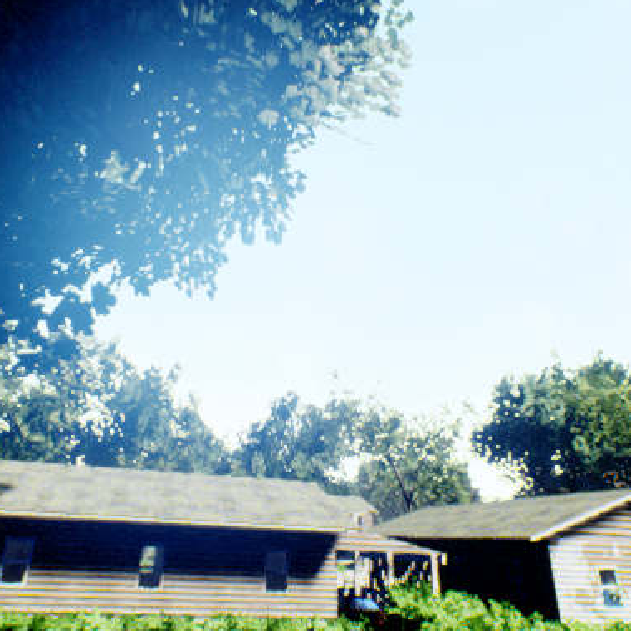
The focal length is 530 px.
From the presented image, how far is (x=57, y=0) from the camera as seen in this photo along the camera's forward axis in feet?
23.2

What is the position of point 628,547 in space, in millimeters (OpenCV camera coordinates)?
(13520, 9860, 25297)

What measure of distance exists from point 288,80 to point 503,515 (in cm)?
2646

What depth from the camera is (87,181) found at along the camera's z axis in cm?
1280

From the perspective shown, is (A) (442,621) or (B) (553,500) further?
(B) (553,500)

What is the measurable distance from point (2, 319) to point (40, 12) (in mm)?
8302

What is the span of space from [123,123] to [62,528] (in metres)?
16.8

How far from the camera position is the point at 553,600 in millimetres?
23655

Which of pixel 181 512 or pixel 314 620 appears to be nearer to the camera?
pixel 314 620

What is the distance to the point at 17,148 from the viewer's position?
7.73 metres

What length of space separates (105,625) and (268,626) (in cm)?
357

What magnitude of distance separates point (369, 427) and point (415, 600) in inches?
2256

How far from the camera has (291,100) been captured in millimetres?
12139

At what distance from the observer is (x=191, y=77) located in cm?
884

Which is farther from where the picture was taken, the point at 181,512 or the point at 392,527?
the point at 392,527

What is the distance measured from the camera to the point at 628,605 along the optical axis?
958 inches

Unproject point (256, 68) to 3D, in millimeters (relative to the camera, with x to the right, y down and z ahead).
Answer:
(-905, -3755, 7635)

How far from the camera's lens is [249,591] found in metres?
22.5

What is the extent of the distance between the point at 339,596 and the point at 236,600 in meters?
8.27

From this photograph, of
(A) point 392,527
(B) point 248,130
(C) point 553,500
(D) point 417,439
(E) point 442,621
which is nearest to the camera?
(E) point 442,621

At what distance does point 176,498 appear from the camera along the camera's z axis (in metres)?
23.6

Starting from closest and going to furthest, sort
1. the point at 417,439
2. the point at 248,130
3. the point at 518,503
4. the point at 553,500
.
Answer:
the point at 248,130
the point at 553,500
the point at 518,503
the point at 417,439

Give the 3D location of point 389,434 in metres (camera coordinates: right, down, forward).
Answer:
(8.56, 13.71, 66.13)
